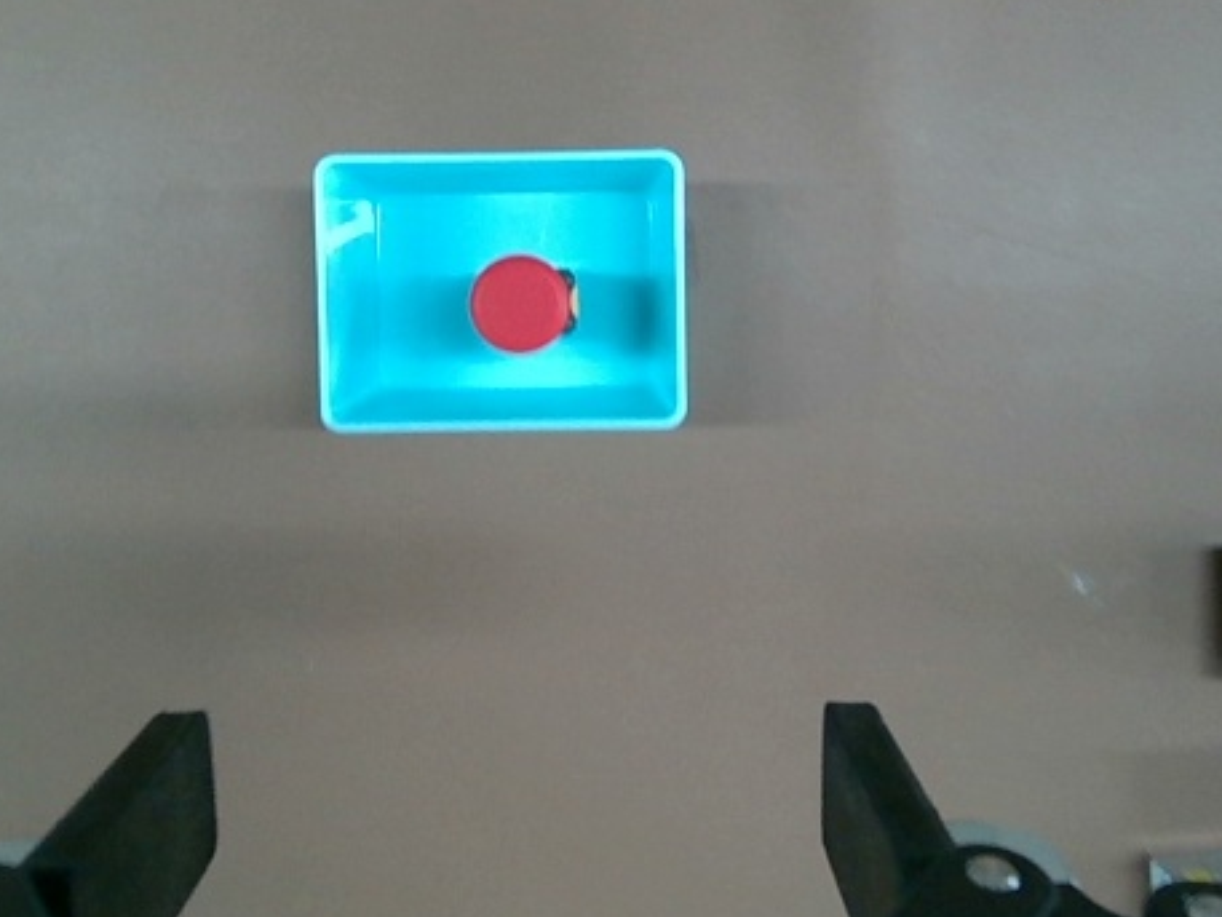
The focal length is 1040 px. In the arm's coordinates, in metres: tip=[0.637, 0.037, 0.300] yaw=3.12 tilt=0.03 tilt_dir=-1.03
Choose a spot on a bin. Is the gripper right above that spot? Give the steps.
Bin: at (493, 164)
Where the gripper would land: (580, 432)
Offset right in the image ≈ -0.034 m
Offset up in the image ≈ 0.120 m
Image right, in the arm's axes = (cos(yaw), sin(yaw)) = (cos(3.12), sin(3.12)) = (-1.000, 0.022)
Image up, in the arm's axes = (-sin(yaw), cos(yaw)) = (-0.022, -1.000)
Move = offset right · image right + offset up · image up = -0.034 · (-1.000, 0.022) + 0.120 · (-0.022, -1.000) = (0.031, -0.121) m
Goal = tip + move = (0.637, 0.037) + (0.031, -0.121) = (0.668, -0.084) m
Distance to move = √(0.031² + (-0.121)²) = 0.125 m
Lined up (within 0.02 m)? 0.125 ≥ 0.02, so no
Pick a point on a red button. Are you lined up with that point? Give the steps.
Red button: at (514, 300)
Where the gripper would land: (580, 432)
Offset right in the image ≈ -0.022 m
Offset up in the image ≈ 0.064 m
Image right, in the arm's axes = (cos(yaw), sin(yaw)) = (cos(3.12), sin(3.12)) = (-1.000, 0.022)
Image up, in the arm's axes = (-sin(yaw), cos(yaw)) = (-0.022, -1.000)
Move = offset right · image right + offset up · image up = -0.022 · (-1.000, 0.022) + 0.064 · (-0.022, -1.000) = (0.021, -0.064) m
Goal = tip + move = (0.637, 0.037) + (0.021, -0.064) = (0.658, -0.027) m
Distance to move = √(0.021² + (-0.064)²) = 0.067 m
Lined up (within 0.02 m)? 0.067 ≥ 0.02, so no
